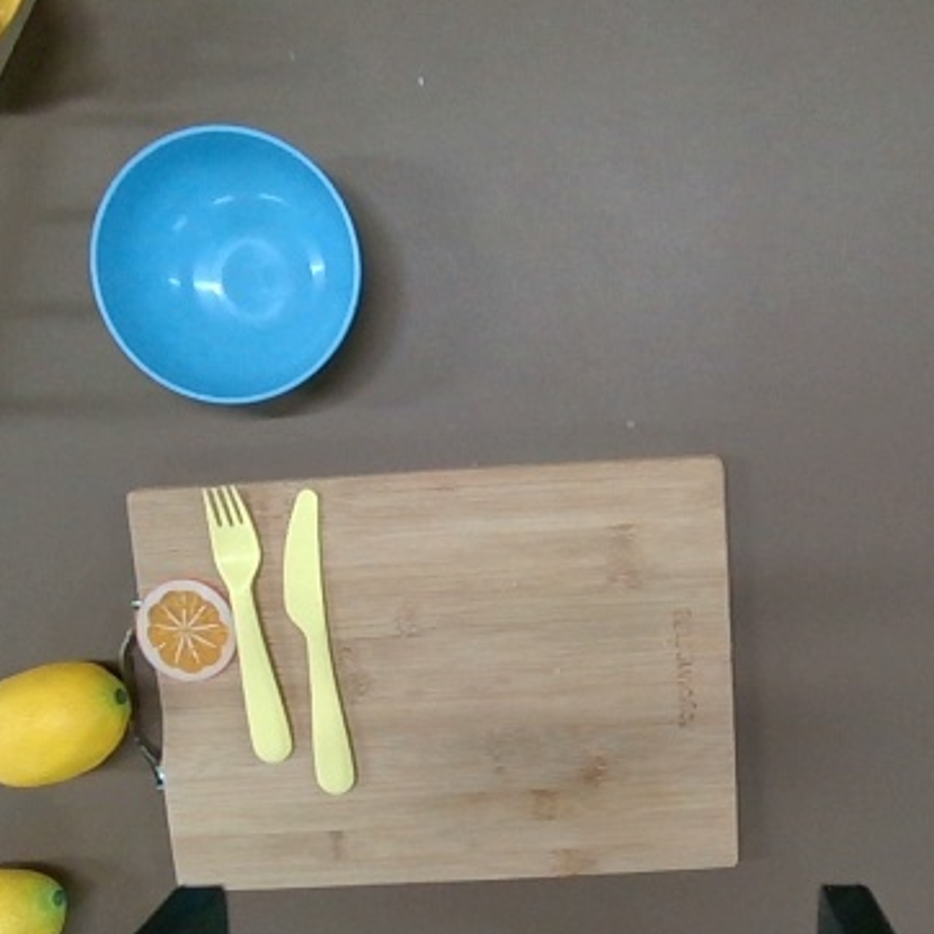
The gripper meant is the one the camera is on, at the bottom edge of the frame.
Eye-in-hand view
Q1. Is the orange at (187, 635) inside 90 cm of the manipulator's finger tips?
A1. Yes.

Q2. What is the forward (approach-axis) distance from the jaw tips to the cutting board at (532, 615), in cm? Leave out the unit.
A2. 39.4

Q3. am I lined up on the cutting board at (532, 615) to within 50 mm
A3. Yes.

